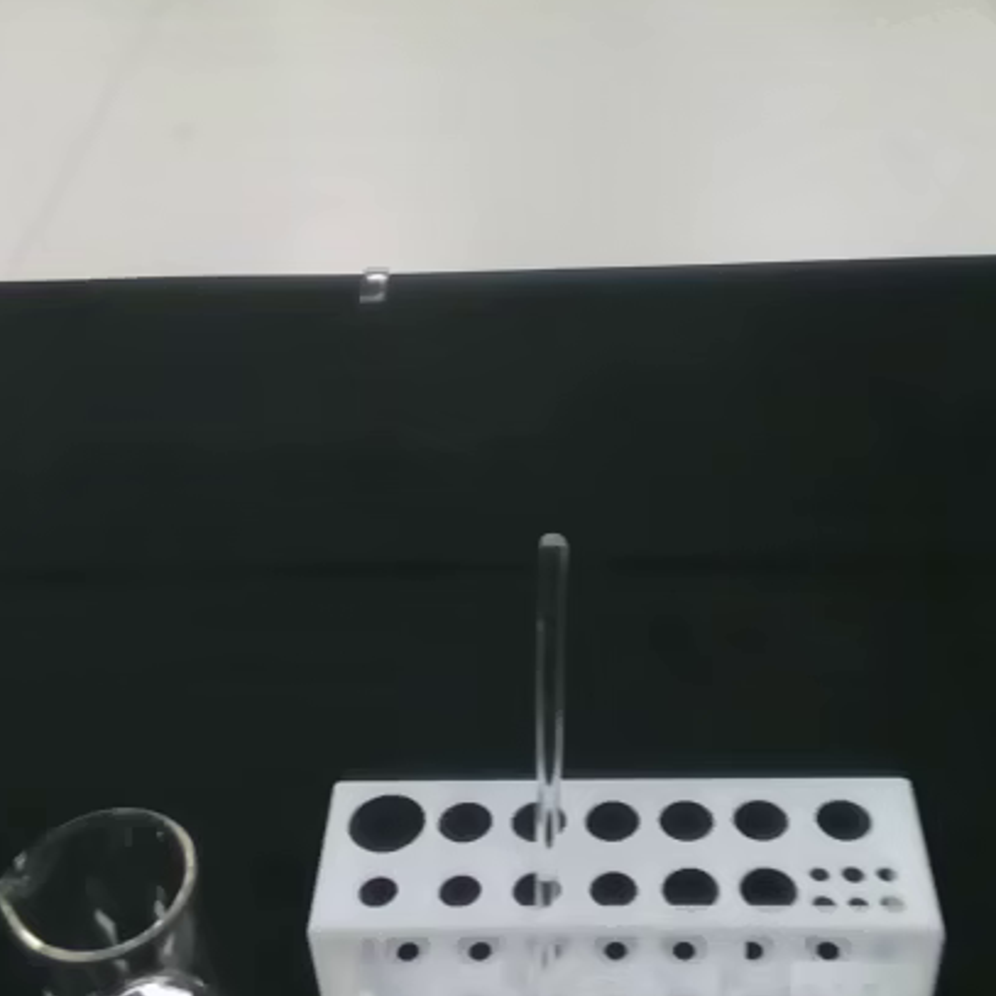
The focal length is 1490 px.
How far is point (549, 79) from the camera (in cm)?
311.7
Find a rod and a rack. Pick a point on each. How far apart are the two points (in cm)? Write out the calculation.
Rod: pixel (546, 737), depth ≈ 51.3 cm
Rack: pixel (627, 936), depth ≈ 53.6 cm
Gap across the image ≈ 7.9 cm
Depth gap = 53.6 - 51.3 = 2.3 cm
Total distance = √(gap across the image² + depth gap²) = √(7.9² + 2.3²) = 8.2 cm
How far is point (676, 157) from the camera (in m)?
2.817
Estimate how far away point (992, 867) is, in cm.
66.4
